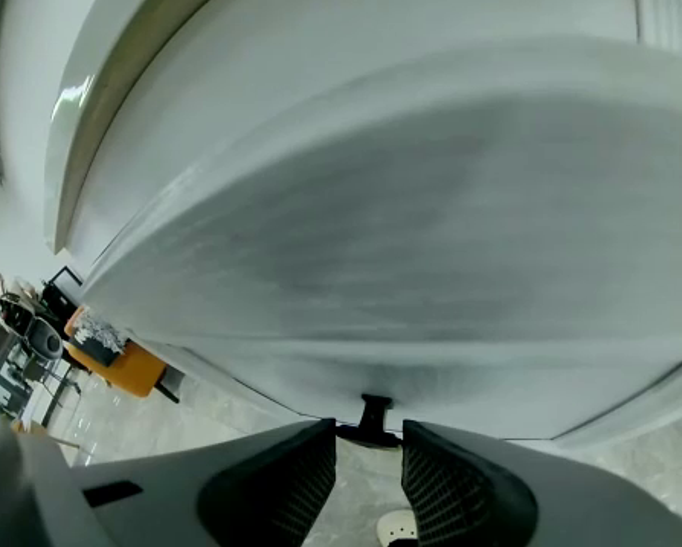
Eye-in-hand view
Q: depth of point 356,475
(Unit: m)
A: 0.449 meters
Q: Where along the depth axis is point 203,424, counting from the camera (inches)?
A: 29.9 inches
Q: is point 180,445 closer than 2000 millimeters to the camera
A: yes
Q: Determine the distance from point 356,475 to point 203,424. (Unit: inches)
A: 26.9 inches
